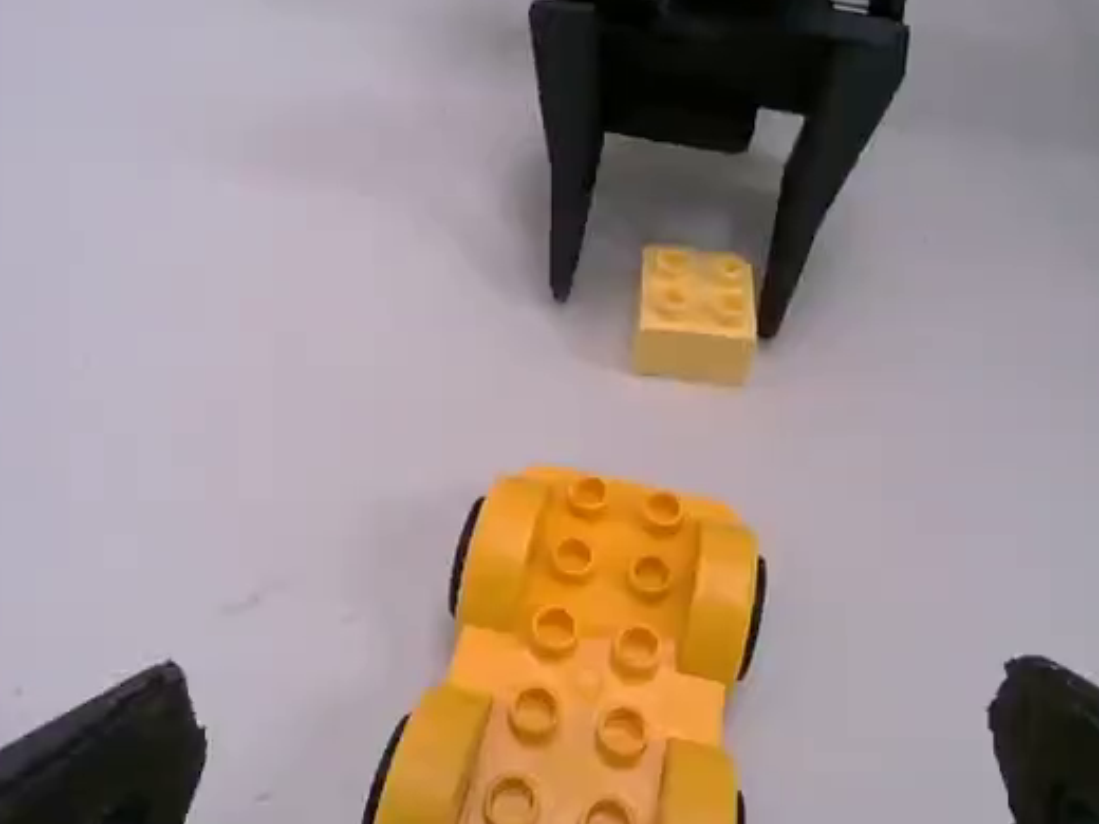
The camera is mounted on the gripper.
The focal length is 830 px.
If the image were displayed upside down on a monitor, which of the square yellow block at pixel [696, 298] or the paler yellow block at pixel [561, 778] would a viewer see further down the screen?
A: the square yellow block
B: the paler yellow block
A
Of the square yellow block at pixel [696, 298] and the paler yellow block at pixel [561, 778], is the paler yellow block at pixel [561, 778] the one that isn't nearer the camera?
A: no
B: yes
A
